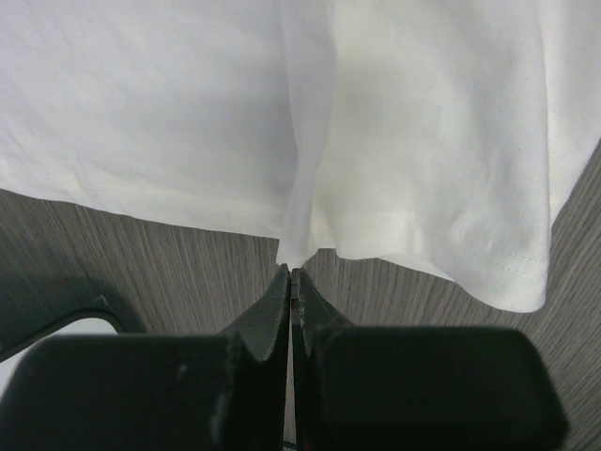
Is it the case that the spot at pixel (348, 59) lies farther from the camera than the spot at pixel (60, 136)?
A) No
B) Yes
A)

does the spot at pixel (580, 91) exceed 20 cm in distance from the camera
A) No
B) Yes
A)

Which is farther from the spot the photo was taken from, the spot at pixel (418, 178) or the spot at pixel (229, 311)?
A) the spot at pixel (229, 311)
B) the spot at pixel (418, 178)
A)

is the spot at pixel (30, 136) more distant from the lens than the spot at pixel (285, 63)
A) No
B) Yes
B)

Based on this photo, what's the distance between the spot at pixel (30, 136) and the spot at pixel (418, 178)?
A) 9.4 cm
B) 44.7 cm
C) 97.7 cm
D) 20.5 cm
D)

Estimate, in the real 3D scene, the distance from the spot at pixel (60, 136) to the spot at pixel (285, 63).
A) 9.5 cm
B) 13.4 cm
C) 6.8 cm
B)

